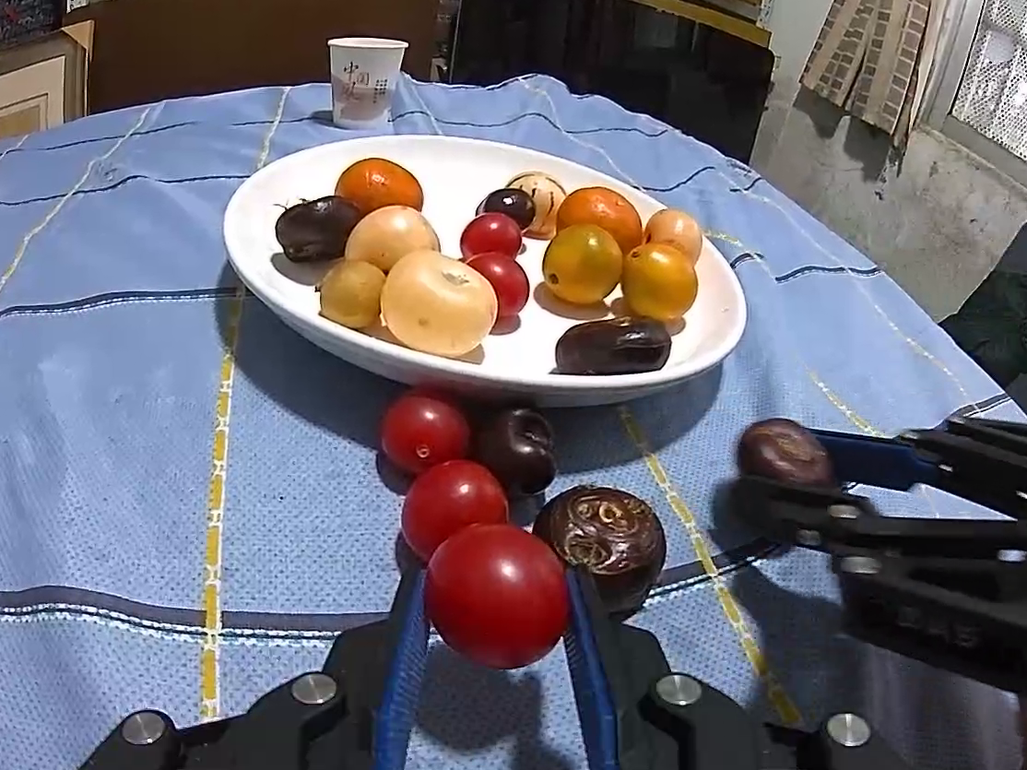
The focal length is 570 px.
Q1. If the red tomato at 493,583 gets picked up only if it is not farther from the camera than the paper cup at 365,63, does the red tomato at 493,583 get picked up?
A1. Yes

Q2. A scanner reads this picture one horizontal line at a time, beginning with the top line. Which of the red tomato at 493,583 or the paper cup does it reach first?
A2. The paper cup

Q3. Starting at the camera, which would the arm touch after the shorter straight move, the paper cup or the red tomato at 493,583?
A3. The red tomato

